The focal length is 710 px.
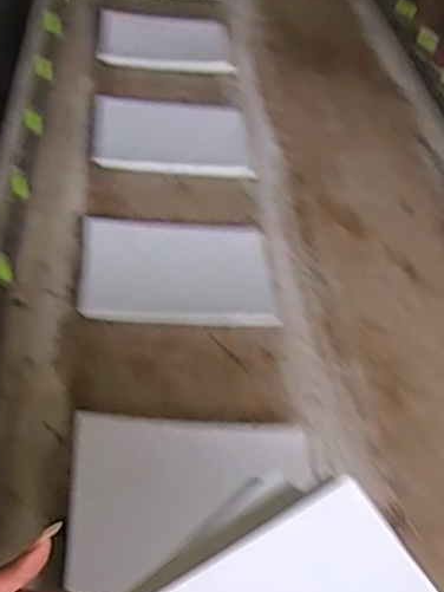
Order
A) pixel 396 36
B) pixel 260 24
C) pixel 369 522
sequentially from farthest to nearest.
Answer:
pixel 396 36
pixel 260 24
pixel 369 522

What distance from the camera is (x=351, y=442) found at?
2.872ft

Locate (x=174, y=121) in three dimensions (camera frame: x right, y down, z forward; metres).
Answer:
(-0.087, -0.318, 1.291)

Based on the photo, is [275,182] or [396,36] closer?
[275,182]

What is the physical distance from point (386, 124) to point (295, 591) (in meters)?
1.074

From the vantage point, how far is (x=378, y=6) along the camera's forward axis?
1.846 m

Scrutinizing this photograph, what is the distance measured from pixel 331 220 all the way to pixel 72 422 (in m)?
0.565

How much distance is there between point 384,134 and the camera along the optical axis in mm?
1373

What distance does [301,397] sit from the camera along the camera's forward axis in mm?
897

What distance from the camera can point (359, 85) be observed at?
1.470 metres

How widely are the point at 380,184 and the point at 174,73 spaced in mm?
464

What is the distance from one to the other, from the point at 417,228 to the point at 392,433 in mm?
420

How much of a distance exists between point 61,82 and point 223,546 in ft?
3.242

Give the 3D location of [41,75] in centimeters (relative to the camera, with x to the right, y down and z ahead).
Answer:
(-32.7, -40.1, 128.0)

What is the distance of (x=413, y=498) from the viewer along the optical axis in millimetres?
842

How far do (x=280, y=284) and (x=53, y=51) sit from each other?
66.3 centimetres

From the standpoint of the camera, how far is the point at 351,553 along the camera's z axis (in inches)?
20.54

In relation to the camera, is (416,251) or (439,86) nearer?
(416,251)

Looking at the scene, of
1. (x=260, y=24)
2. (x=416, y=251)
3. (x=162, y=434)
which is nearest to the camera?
(x=162, y=434)

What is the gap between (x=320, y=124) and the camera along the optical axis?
1.351 m

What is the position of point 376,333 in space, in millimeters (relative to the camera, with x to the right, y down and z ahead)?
(218, 53, 1022)

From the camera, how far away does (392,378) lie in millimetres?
971

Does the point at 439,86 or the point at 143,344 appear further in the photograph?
the point at 439,86
